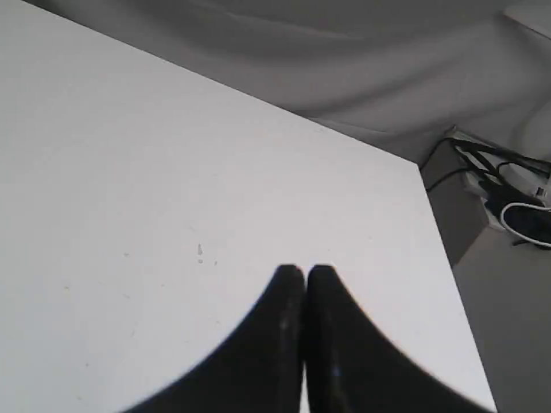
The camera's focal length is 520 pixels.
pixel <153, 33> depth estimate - 113.4 cm
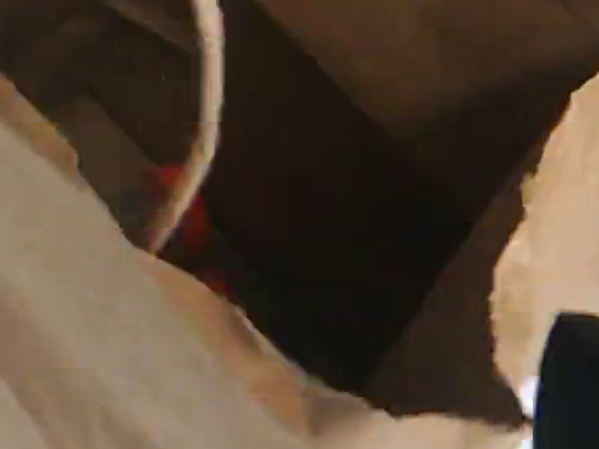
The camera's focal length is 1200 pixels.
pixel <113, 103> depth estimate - 49.6 cm
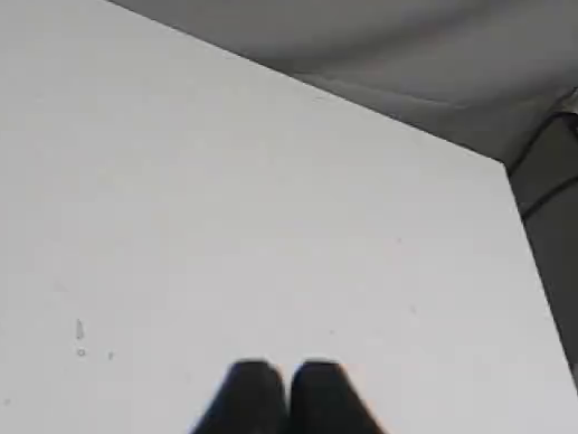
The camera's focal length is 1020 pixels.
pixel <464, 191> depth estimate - 68.7 cm
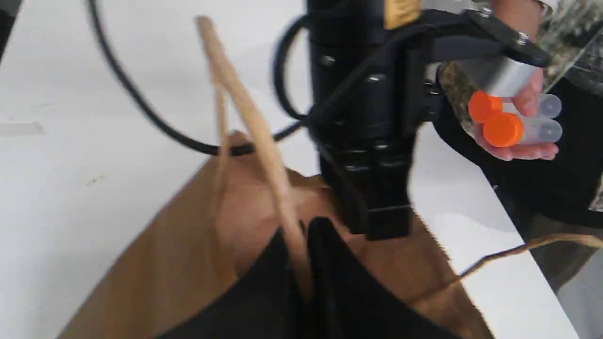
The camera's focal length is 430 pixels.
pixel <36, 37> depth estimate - 66.4 cm
